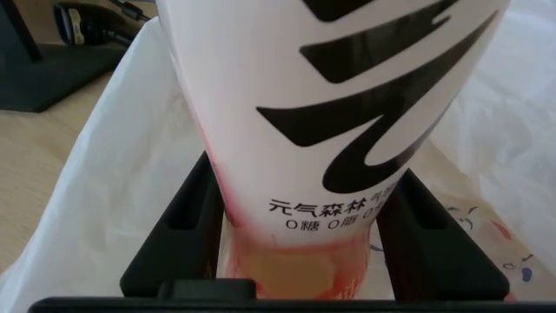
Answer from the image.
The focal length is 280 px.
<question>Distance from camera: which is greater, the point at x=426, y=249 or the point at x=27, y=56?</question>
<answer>Farther: the point at x=27, y=56</answer>
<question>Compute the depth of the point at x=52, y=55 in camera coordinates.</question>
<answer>I'd estimate 0.398 m.</answer>
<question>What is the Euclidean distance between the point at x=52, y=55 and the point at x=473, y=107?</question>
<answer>Straight line: 0.501 m.</answer>
